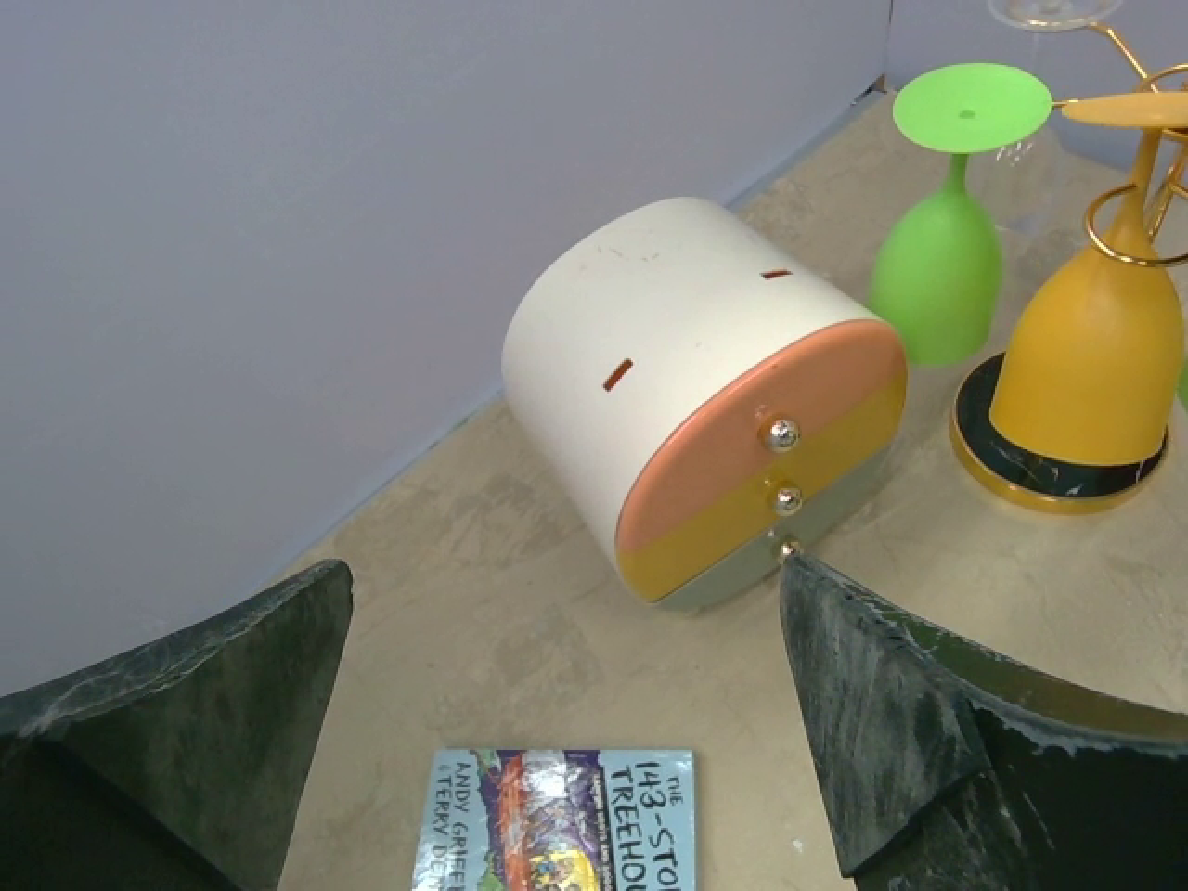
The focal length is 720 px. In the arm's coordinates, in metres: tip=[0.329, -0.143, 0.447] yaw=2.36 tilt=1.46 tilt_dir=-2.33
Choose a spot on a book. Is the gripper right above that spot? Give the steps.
Book: at (516, 817)
Where the gripper would land: (735, 848)
Error right in the picture ~ -0.149 m
Error up in the picture ~ 0.022 m
Picture right, in the arm's axes = (cos(yaw), sin(yaw)) = (cos(2.36), sin(2.36)) = (-0.710, 0.704)
Picture up, in the arm's axes = (-sin(yaw), cos(yaw)) = (-0.704, -0.710)
Move = error right * picture right + error up * picture up = -0.149 * (-0.710, 0.704) + 0.022 * (-0.704, -0.710) = (0.090, -0.121) m
Goal = tip + move = (0.329, -0.143) + (0.090, -0.121) = (0.419, -0.264) m
Length of the move = sqrt(0.090**2 + (-0.121)**2) = 0.151 m
Lined up (within 0.02 m)? 0.151 >= 0.02, so no
